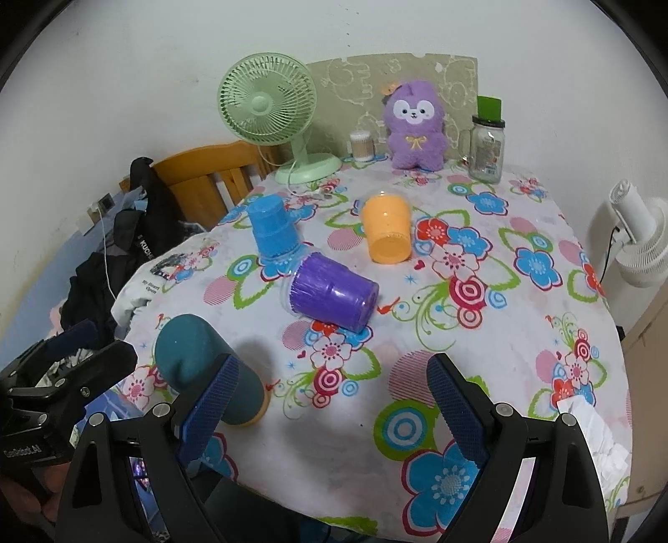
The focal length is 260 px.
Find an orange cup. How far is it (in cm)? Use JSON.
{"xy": [385, 233], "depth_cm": 29.2}
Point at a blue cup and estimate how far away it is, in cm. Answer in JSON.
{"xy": [274, 232], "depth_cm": 35.1}
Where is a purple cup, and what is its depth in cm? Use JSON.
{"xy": [334, 294], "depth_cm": 23.6}
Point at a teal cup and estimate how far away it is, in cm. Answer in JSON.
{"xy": [196, 355], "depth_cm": 15.0}
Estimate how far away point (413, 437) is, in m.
0.181
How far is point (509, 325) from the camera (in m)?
0.229
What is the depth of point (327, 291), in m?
0.237
